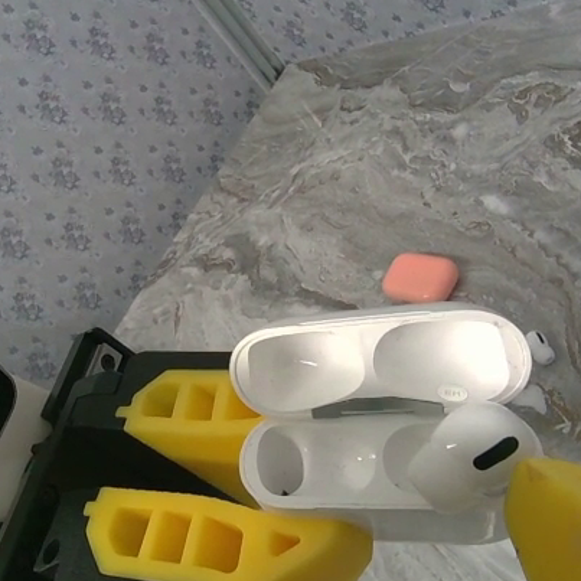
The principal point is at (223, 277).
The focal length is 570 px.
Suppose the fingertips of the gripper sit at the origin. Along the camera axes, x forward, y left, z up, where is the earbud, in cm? [0.3, -4.2, 0.5]
